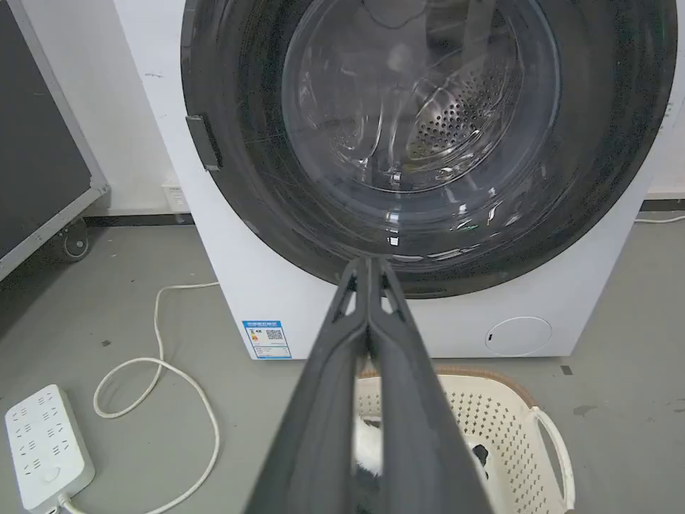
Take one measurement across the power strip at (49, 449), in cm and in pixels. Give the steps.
Actual size: about 11.3 cm
Edge pixels: (14, 463), (81, 437)
Apparent size = sqrt((81 - 14)^2 + (463 - 437)^2) = 72 px
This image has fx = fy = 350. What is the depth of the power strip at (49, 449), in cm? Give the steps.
Depth = focal length * actual size / apparent size = 350 * 11.3 / 72 = 54.9 cm
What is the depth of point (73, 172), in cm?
95.6
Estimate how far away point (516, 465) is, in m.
0.465
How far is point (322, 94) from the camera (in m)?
0.409
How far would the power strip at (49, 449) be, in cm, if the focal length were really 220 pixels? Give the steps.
Depth = focal length * actual size / apparent size = 220 * 11.3 / 72 = 34.5 cm
